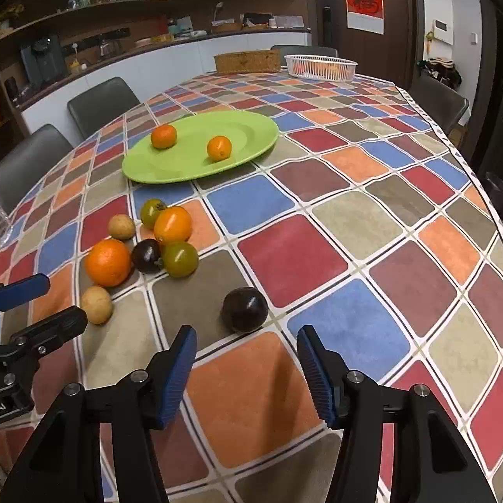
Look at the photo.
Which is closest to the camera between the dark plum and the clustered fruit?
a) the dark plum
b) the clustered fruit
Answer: a
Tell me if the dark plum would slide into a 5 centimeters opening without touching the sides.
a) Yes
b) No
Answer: a
